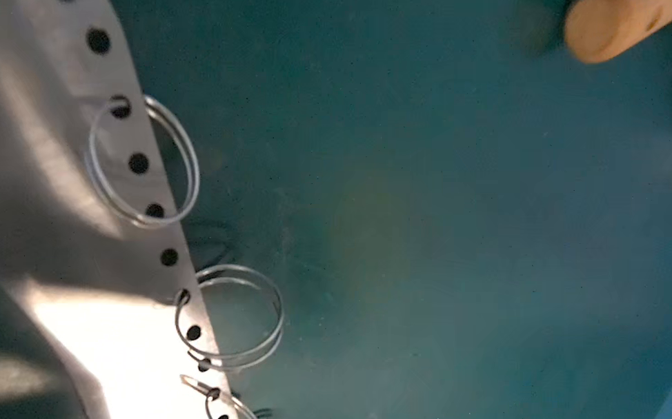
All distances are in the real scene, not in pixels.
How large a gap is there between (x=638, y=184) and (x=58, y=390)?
0.285m

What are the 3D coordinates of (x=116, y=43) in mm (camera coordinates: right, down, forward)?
(-39, -27, 85)

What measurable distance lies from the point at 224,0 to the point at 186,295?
0.058 metres

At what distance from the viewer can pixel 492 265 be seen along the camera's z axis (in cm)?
19.5

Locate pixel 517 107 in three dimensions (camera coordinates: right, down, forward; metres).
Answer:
(0.061, -0.030, 0.173)

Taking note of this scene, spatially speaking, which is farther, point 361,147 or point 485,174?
point 485,174

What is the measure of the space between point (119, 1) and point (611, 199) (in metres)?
0.244

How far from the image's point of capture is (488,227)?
18.4cm

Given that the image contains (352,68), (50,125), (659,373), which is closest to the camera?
(50,125)

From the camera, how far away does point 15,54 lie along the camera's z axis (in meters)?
0.075

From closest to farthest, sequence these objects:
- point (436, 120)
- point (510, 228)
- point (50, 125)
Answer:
1. point (50, 125)
2. point (436, 120)
3. point (510, 228)

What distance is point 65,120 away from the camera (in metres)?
0.081

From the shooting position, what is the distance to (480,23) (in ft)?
0.490

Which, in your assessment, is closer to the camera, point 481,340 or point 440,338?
point 440,338

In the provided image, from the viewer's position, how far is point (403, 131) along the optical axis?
140 mm

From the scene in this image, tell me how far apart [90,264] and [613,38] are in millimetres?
164

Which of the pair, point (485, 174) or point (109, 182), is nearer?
point (109, 182)

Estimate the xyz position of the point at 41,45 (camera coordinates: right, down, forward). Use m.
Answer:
(-0.049, -0.025, 0.077)

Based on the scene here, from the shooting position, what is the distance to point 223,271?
111mm

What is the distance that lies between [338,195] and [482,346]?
12.2cm

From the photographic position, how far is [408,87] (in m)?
0.137

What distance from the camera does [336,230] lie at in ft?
0.433

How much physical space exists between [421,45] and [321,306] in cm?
7.2
